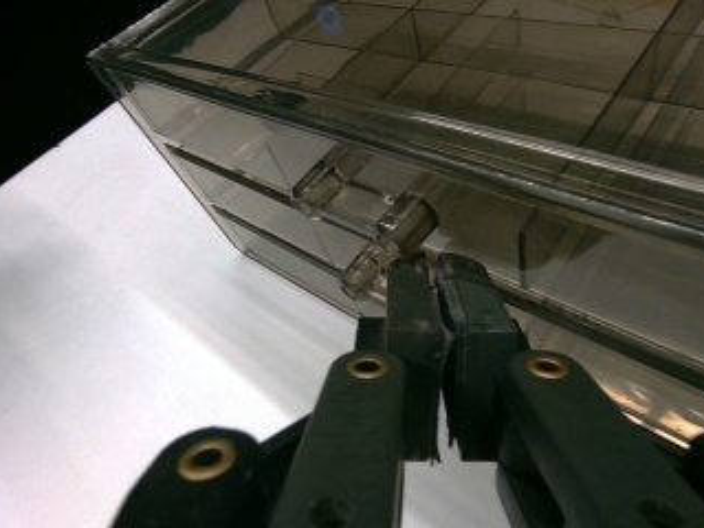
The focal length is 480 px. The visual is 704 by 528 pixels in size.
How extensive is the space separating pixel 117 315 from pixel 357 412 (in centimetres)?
21.2

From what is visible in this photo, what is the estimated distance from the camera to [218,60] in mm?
182

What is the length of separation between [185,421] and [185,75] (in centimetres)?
13.0

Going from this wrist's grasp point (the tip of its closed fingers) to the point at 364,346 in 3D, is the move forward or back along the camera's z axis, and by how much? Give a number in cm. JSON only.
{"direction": "back", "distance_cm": 3.0}

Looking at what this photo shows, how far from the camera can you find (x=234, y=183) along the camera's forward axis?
166mm

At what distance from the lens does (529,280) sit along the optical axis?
8.0cm

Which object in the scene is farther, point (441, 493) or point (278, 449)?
point (441, 493)

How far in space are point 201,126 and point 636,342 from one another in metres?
0.122

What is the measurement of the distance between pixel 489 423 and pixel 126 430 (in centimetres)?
17.1

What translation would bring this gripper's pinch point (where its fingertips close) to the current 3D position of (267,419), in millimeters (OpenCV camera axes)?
(-49, 50, 67)

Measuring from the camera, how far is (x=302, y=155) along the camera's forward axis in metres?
0.101

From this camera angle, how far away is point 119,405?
205mm

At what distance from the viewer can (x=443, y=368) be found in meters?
0.075

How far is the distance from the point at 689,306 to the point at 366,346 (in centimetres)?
4.8

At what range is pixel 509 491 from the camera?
6.6 cm

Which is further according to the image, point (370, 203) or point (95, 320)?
point (95, 320)

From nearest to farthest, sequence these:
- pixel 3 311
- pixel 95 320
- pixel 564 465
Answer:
pixel 564 465
pixel 95 320
pixel 3 311

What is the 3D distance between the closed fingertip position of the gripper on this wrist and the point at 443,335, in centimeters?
3.8

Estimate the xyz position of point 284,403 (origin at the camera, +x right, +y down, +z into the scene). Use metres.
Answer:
(-0.024, 0.052, 0.179)

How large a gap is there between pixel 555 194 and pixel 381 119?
3.3cm

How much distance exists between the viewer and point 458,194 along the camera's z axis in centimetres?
7.5

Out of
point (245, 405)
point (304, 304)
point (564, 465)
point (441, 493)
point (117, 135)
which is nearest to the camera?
point (564, 465)

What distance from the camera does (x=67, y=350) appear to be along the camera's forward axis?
236 mm

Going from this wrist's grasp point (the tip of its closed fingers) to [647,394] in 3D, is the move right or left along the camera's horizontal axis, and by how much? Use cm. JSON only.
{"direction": "right", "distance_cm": 3.3}

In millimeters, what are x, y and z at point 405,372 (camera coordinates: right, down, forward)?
(8, 15, 66)

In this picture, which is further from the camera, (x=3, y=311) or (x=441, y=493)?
(x=3, y=311)

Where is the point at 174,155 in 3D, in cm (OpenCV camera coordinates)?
(-6.5, -4.0, 18.3)
